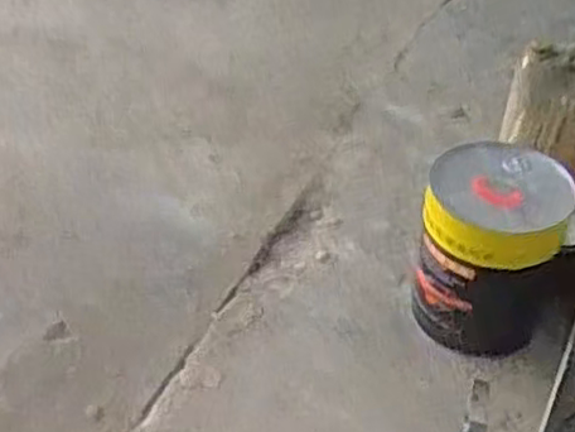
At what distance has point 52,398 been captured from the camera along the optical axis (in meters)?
1.62

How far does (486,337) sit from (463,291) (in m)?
0.12

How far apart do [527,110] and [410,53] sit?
726mm

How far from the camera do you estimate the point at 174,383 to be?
1654 mm

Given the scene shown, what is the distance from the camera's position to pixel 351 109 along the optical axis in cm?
229.1

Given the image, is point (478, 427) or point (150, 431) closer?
point (478, 427)

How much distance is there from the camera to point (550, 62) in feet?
6.03

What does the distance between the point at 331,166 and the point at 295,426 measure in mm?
695

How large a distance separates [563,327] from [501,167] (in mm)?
330

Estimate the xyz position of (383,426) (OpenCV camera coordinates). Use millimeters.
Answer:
(182, 396, 1582)

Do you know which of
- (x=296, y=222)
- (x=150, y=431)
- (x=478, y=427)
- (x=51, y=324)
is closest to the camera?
(x=478, y=427)

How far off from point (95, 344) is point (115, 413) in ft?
0.54

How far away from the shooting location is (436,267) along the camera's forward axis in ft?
5.32

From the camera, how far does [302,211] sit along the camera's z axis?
199.6cm

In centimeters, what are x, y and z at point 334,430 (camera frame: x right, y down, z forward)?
(8.9, 40.5, 158.7)

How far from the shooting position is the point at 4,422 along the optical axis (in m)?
1.57

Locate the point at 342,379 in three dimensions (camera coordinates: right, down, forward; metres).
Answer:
(0.109, 0.326, 1.673)

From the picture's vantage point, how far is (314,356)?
5.631ft

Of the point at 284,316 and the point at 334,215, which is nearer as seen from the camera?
the point at 284,316

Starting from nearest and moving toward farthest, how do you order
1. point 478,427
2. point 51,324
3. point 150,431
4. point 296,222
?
point 478,427, point 150,431, point 51,324, point 296,222

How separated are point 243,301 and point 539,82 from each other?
0.80m

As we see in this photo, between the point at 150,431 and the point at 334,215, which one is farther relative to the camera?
the point at 334,215

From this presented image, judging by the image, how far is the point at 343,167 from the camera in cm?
203.1
